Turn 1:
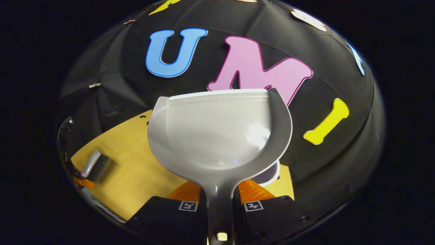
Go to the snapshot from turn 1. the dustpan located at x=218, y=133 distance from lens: 16cm
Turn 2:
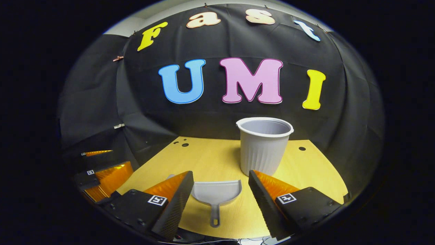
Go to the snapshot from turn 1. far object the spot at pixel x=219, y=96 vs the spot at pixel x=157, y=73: the spot at pixel x=157, y=73
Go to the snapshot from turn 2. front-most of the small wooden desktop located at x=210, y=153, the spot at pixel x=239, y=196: the spot at pixel x=239, y=196
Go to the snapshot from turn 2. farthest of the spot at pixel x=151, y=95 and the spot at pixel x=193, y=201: the spot at pixel x=151, y=95
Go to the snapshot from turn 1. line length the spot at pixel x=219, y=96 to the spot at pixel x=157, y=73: 50cm
